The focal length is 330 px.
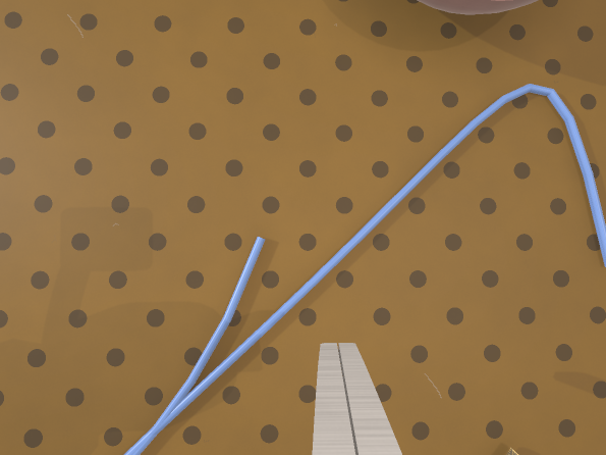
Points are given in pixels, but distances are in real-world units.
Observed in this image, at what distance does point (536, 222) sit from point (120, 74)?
26.4 centimetres

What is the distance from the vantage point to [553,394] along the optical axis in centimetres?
19.4

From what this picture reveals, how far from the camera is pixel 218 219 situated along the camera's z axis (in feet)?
0.644

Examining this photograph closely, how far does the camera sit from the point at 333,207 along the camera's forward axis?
19.8 cm

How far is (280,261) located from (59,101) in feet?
0.525

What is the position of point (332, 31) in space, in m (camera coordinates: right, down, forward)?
(0.018, -0.120, 0.205)

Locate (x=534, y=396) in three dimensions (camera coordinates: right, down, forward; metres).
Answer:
(0.136, 0.099, 0.194)

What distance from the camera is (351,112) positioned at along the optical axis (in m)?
0.202

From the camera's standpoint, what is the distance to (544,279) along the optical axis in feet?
0.650

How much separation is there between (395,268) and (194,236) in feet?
0.393

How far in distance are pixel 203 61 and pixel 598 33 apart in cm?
24.7

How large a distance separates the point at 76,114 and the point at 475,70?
0.241 m

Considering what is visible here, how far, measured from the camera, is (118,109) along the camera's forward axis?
199mm

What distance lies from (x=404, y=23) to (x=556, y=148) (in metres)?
0.121

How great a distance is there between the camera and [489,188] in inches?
7.91

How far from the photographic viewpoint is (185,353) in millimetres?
191

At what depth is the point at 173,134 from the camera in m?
0.199

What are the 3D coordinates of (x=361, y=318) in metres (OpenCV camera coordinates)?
(0.034, 0.054, 0.194)
